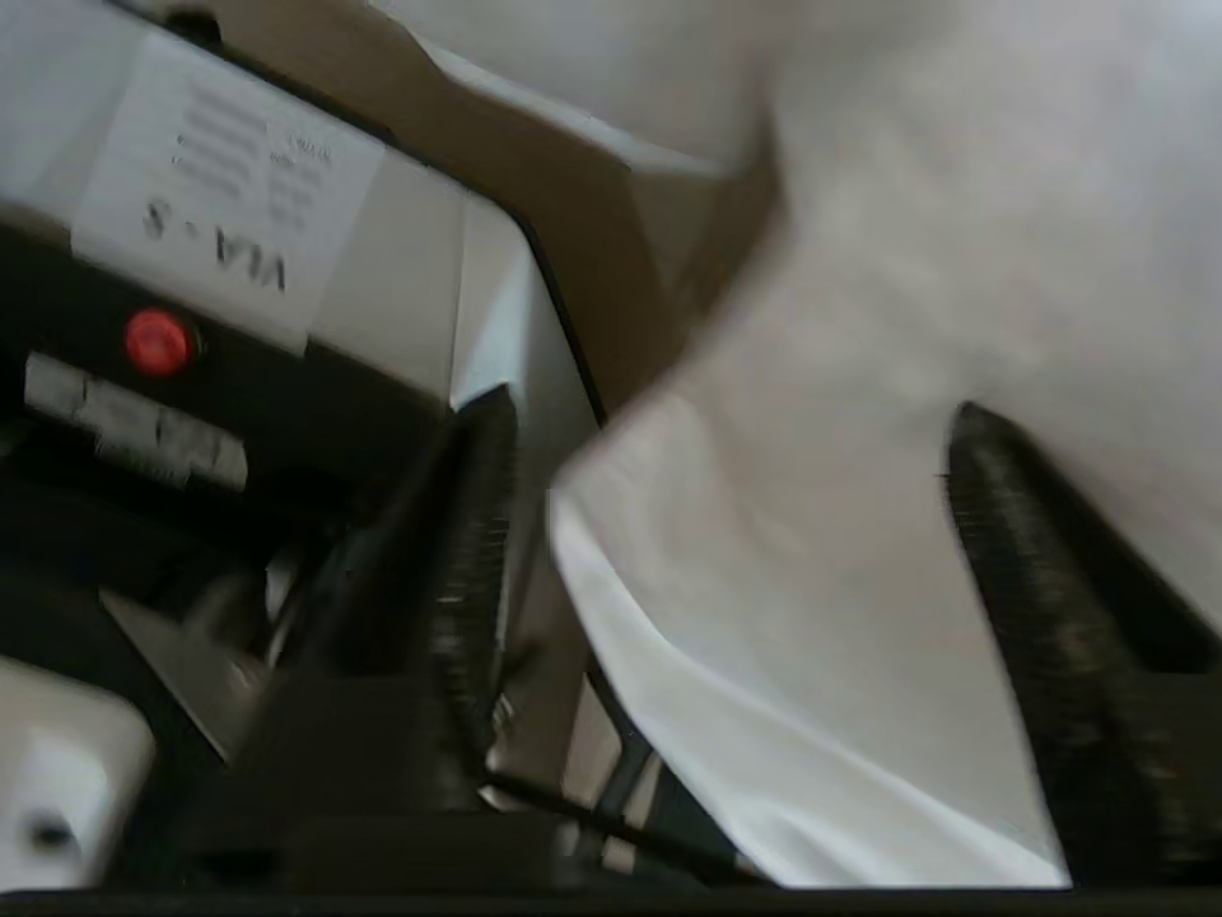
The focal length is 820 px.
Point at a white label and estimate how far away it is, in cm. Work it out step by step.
Pixel: (233, 173)
Endpoints: (107, 138), (343, 243)
Size in pixels = √((343 - 107)² + (243 - 138)²) = 258 px
Real size ≈ 10.7 cm
Depth = focal length · real size / size in pixels = 820 · 10.7 / 258 = 34.0 cm
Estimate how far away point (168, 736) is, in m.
0.202
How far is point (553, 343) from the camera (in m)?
0.394
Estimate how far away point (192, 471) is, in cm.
39.1
